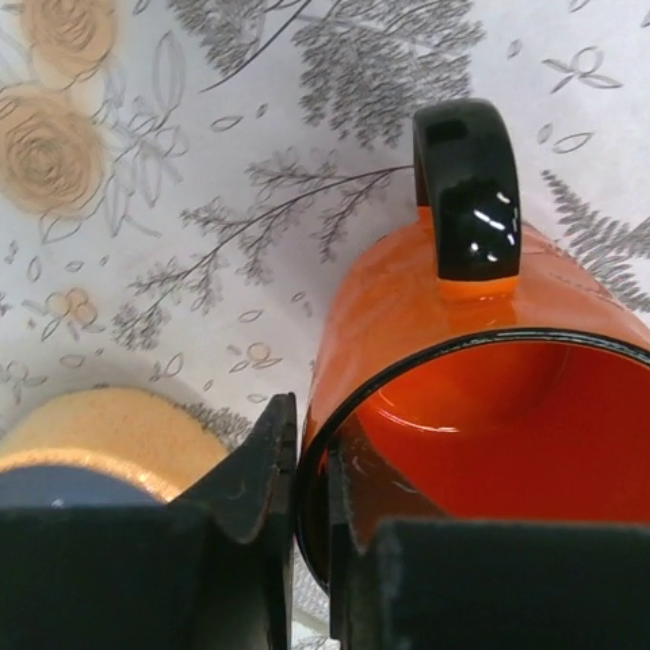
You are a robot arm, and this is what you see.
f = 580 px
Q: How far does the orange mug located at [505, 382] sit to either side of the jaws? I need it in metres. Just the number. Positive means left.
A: -0.058
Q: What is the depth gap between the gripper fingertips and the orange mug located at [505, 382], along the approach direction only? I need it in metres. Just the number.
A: 0.019
